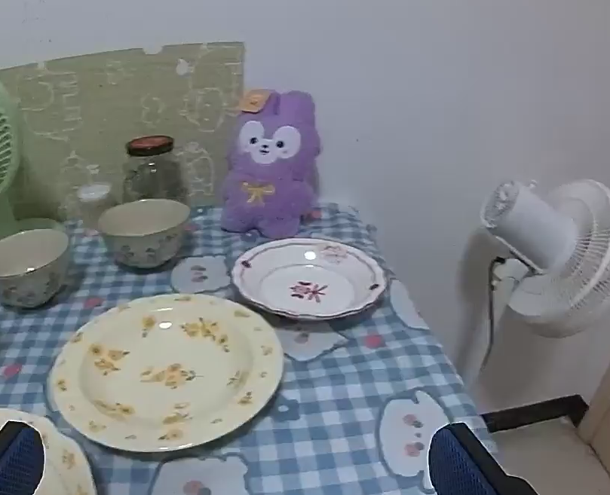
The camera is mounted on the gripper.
What depth does the camera see the spot at pixel (393,53) at, in cm? Tell me briefly.
Answer: Close to 70.9cm.
Please tell me whether the spot at pixel (151,280) or the spot at pixel (219,192) is farther from the camera. Tell me briefly.
Answer: Probably the spot at pixel (219,192).
Seen from the camera, which is farther off, the spot at pixel (7,392) or the spot at pixel (384,482)? Tell me briefly.
Answer: Farther: the spot at pixel (7,392)
What depth does the camera see the spot at pixel (258,324) at, in cm? Answer in a sentence.
Answer: That's 43.2cm.
Checking: how far is the spot at pixel (378,409) from my camera right now, in cm? Answer in a sentence.
Answer: I'd say 38.4cm.
